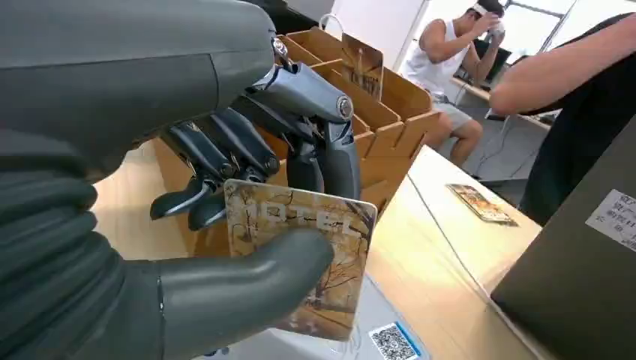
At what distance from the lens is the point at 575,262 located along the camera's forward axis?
18.4 centimetres

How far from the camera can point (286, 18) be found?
2.155 ft

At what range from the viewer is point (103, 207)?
22.1cm

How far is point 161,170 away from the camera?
0.276 metres

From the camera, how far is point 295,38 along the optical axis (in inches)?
13.16

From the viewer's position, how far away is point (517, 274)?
0.734 feet

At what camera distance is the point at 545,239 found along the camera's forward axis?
0.195m

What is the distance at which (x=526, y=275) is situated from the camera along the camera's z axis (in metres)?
0.216
